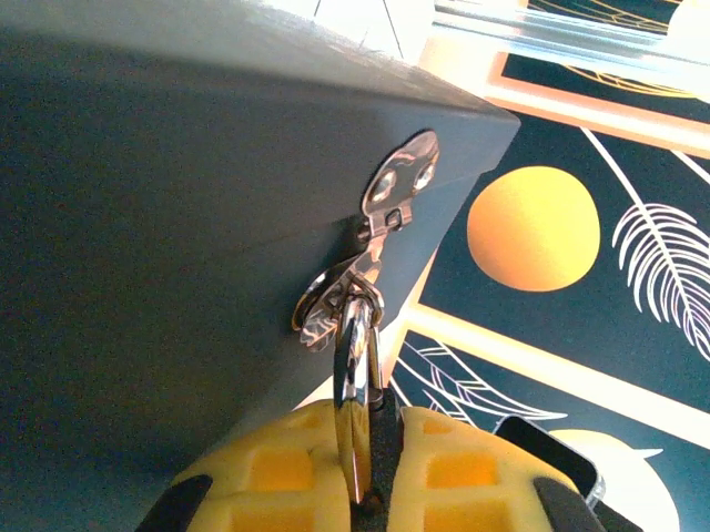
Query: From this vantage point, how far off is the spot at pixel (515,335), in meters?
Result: About 0.62 m
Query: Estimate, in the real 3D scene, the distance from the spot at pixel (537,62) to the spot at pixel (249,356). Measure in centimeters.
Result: About 68 cm
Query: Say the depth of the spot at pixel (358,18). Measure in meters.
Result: About 0.38 m
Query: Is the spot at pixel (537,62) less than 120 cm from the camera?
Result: Yep
